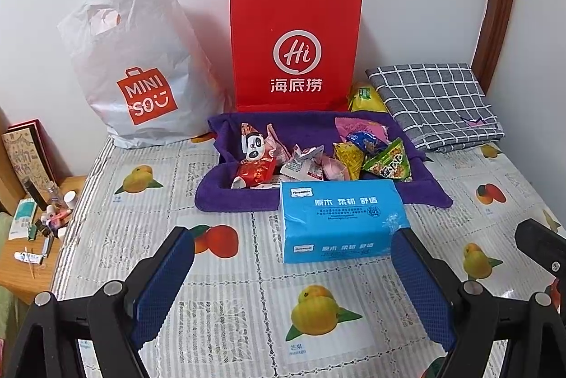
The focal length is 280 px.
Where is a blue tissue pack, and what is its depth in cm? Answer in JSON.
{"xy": [328, 219], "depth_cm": 30.7}
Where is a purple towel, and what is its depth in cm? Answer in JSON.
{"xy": [311, 128], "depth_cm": 54.0}
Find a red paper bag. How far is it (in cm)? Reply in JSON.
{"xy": [293, 36], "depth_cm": 44.2}
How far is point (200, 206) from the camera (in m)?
0.374
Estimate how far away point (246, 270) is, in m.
0.314
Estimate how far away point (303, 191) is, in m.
0.341
